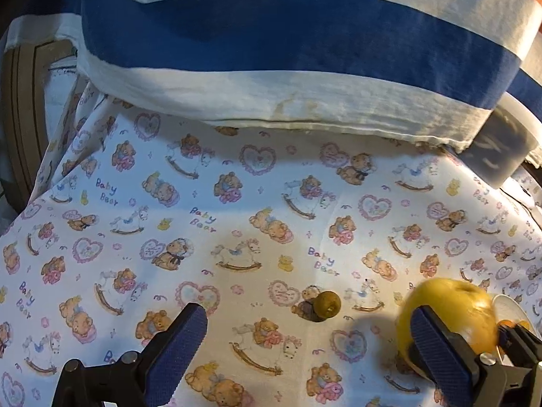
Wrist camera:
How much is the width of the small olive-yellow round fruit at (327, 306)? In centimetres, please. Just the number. 2.4
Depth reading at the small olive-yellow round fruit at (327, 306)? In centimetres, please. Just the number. 19.1
